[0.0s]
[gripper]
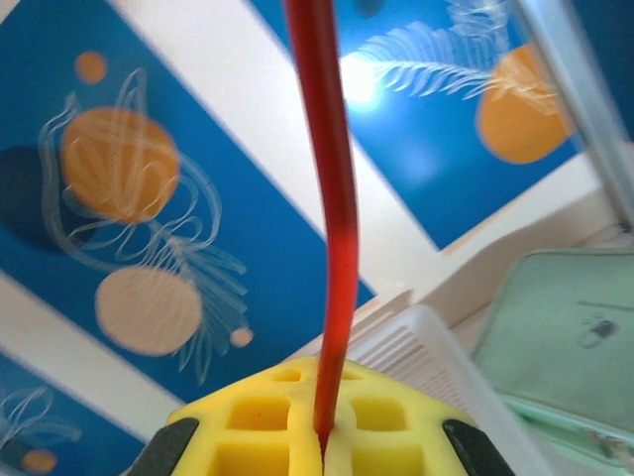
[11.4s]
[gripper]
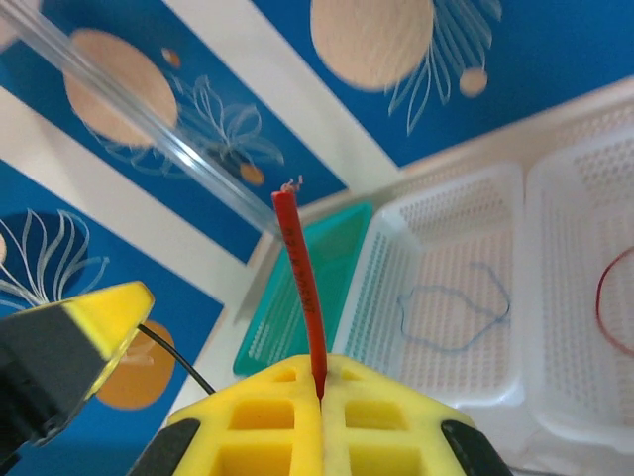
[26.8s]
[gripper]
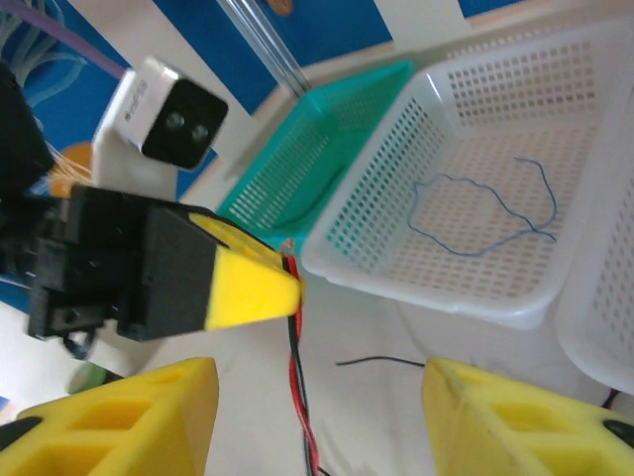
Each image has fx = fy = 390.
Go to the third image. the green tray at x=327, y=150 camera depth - 0.773 m
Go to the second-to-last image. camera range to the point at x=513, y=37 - 0.461 m
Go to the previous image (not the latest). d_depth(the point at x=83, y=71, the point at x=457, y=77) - 0.225 m
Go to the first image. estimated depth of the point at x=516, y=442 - 0.369 m
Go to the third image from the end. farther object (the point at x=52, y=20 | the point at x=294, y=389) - the point at x=52, y=20
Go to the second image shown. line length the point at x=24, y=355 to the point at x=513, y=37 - 0.553 m
